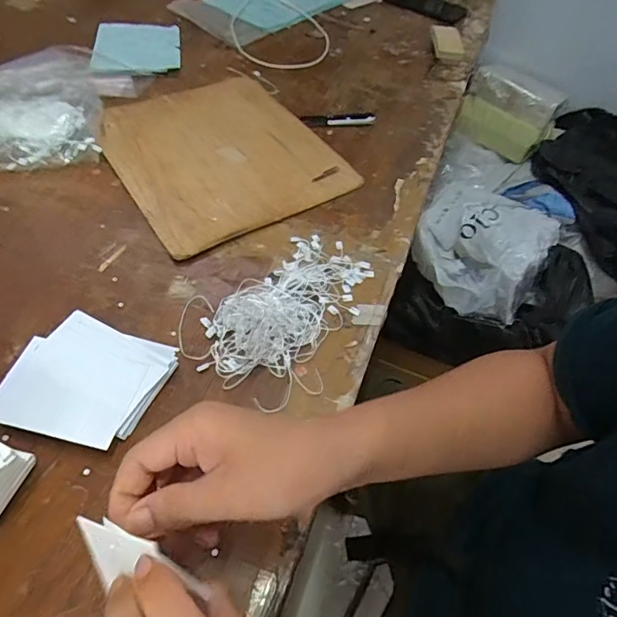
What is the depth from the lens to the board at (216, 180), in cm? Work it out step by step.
Edge pixels: (103, 115), (362, 183)
Real span across the view ≈ 33.7 cm
Span in pixels = √((362 - 103)² + (183 - 115)²) = 268 px
Focal length ≈ 480 px
Depth = focal length · real span / span in pixels = 480 · 33.7 / 268 = 60.4 cm
